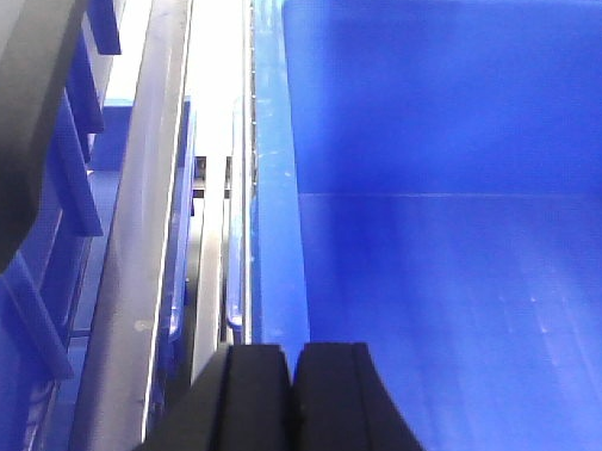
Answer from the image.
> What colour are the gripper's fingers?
Black
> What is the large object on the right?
An empty blue bin
> Depth-wise, how much farther is the spot at pixel x=409, y=174 than the spot at pixel x=48, y=269?
Approx. 10.0cm
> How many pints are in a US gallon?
There are eight US pints in a US gallon.
> Can you tell how far the metal rail near x=146, y=191 is from the camera?
Approx. 38.8cm
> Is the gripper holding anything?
No, nothing
